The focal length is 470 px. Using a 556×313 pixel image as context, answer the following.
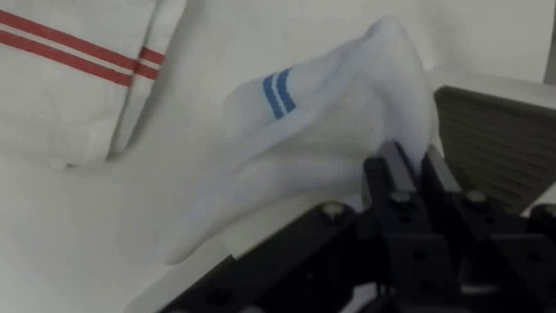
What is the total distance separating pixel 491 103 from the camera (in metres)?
0.47

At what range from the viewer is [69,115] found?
396mm

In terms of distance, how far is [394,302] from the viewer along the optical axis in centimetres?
9.0

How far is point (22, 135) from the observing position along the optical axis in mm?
390

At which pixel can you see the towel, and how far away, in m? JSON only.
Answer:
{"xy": [352, 102], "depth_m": 0.164}

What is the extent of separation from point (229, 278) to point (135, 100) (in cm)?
34.5

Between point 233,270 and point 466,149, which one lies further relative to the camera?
point 466,149

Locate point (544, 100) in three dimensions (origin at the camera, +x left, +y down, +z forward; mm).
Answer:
(-257, -54, 437)

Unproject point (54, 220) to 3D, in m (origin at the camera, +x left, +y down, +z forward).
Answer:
(0.205, 0.058, 0.463)

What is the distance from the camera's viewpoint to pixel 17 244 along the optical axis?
45.8 centimetres

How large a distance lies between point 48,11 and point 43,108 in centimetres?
7.4

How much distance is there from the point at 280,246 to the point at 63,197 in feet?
1.32

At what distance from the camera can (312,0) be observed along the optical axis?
18.99 inches

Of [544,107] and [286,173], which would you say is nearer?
[286,173]

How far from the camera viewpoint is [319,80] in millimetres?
176

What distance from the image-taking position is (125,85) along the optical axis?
0.40m

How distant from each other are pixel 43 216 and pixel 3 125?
0.357 ft

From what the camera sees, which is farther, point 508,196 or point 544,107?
point 544,107
